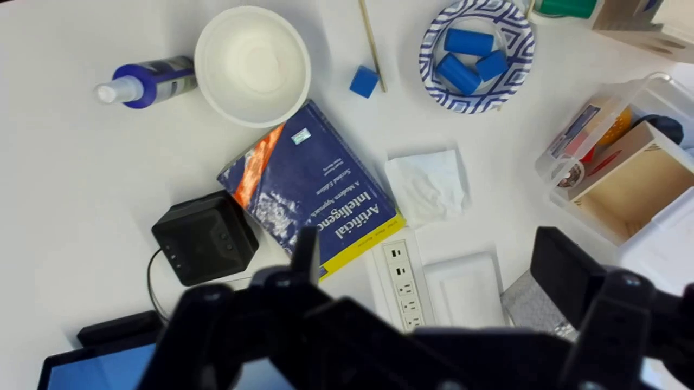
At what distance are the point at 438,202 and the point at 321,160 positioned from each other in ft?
0.626

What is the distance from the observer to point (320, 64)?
58.2cm

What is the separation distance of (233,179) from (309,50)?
0.735 ft

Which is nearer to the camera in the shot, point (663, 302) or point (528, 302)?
point (663, 302)

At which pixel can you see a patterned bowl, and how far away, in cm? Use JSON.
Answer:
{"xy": [517, 76], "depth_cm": 54.3}

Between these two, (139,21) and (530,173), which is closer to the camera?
(139,21)

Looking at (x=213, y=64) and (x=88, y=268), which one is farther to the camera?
(x=88, y=268)

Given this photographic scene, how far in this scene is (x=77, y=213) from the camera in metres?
0.700

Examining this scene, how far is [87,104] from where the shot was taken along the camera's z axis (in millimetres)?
622

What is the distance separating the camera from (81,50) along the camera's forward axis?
1.937 ft

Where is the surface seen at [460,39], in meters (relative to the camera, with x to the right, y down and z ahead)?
(0.148, -0.209, 0.533)

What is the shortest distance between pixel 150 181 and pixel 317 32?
0.371 m

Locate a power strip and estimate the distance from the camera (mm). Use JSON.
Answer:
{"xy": [404, 287], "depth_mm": 724}

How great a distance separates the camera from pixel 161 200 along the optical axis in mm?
682

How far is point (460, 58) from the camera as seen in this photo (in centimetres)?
56.7

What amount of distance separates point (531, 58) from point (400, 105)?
185mm

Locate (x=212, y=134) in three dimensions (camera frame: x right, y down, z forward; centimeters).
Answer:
(-21.8, -9.8, 63.2)

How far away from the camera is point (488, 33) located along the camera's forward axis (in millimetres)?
550

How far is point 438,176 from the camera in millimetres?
602
